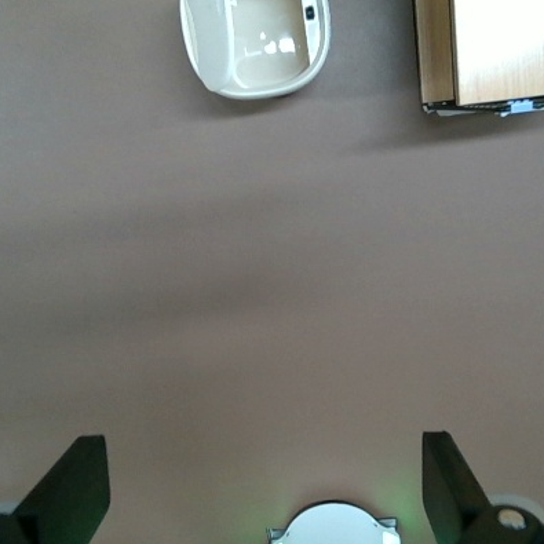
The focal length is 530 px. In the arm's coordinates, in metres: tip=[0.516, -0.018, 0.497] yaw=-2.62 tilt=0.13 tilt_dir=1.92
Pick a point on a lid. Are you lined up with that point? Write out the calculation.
Lid: pixel (201, 11)
Where the gripper would land: (306, 182)
Error right in the picture ≈ -0.081 m
Error up in the picture ≈ 0.171 m
Picture right, in the arm's axes = (cos(yaw), sin(yaw)) = (cos(-2.62), sin(-2.62)) = (-0.867, -0.498)
Picture up, in the arm's axes = (-sin(yaw), cos(yaw)) = (0.498, -0.867)
Move = error right * picture right + error up * picture up = -0.081 * (-0.867, -0.498) + 0.171 * (0.498, -0.867) = (0.155, -0.108) m
Goal = tip + move = (0.516, -0.018) + (0.155, -0.108) = (0.671, -0.126) m
Distance to move = sqrt(0.155^2 + (-0.108)^2) = 0.189 m
Lined up (within 0.02 m)? 0.189 >= 0.02, so no
